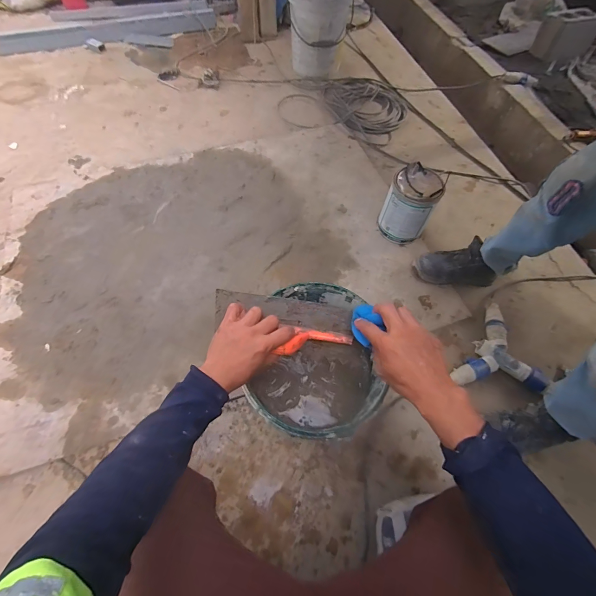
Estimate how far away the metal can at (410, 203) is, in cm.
108.0
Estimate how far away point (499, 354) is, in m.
0.879
